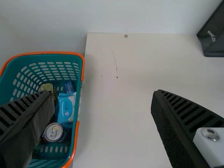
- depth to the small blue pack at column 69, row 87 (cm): 60.8
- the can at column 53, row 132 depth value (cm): 40.0
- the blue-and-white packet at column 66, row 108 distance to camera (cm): 53.2
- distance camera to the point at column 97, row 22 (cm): 54.7
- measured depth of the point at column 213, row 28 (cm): 50.5
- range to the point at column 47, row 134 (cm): 39.6
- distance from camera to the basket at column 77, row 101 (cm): 39.6
